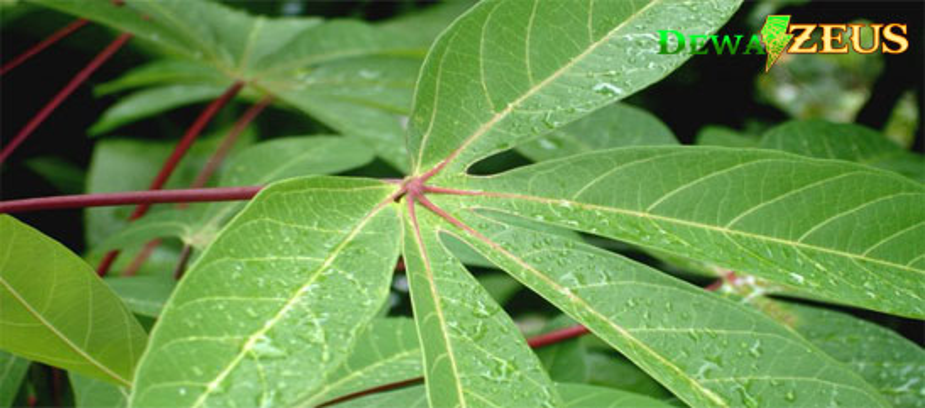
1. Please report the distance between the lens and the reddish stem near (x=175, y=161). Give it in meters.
Maybe 0.413 meters.
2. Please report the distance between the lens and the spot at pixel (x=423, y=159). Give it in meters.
Maybe 0.297 meters.
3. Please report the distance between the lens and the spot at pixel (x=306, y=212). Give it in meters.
Maybe 0.272 meters.
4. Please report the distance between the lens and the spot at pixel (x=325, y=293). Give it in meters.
Maybe 0.261 meters.
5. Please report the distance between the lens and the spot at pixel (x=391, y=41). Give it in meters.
Maybe 0.440 meters.
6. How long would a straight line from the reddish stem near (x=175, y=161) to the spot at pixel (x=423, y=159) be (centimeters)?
I'd say 14.5 centimeters.
